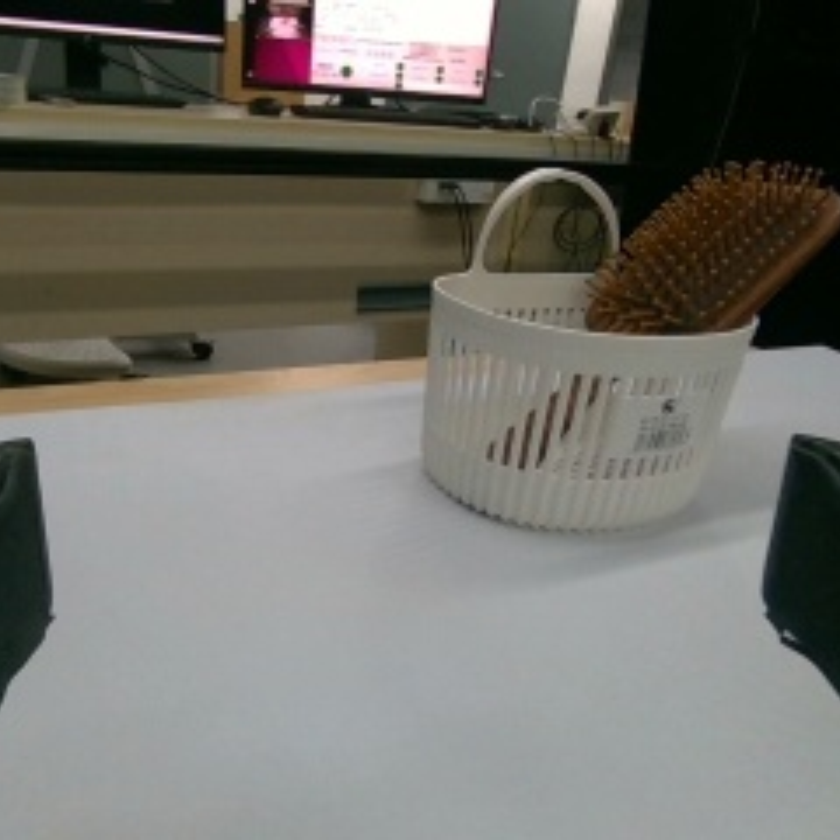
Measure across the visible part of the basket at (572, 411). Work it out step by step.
True size ≈ 14.1 cm
Opposite edges: (433, 310), (721, 409)
Apparent size = √((721 - 433)² + (409 - 310)²) = 305 px
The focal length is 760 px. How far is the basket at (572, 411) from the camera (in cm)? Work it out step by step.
Depth = focal length · true size / apparent size = 760 · 14.1 / 305 = 35.1 cm
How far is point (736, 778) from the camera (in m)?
0.234
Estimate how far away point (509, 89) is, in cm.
276.9
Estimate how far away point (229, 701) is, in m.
0.251
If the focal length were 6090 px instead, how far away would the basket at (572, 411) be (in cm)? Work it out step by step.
Depth = focal length · true size / apparent size = 6090 · 14.1 / 305 = 281.5 cm
